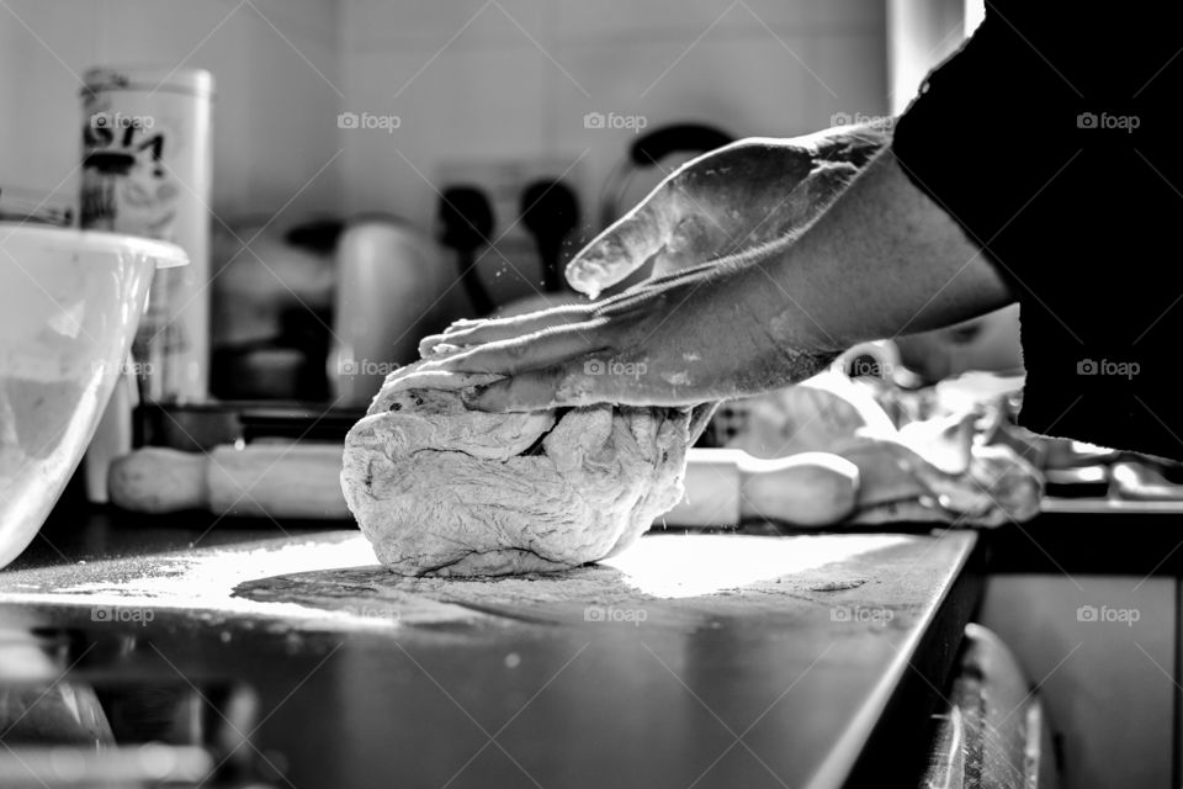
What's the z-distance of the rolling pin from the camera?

41.8 inches

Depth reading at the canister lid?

47.1 inches

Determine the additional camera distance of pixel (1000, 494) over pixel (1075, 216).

14.3 inches

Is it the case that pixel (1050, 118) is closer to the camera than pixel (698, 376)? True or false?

true

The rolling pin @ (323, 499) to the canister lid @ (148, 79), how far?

13.5 inches

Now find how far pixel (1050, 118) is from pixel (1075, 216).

1.6 inches

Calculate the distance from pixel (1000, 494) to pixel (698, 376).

12.7 inches

